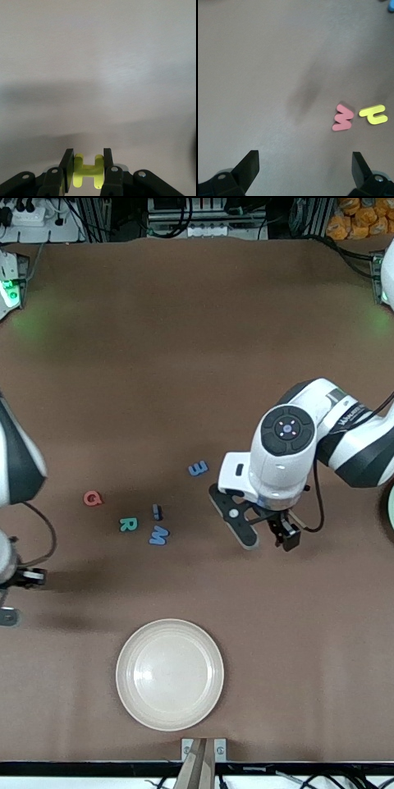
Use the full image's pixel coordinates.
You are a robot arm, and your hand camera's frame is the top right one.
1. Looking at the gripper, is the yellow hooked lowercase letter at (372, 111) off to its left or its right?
right
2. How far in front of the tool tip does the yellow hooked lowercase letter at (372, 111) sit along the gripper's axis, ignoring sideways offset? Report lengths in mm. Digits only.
47
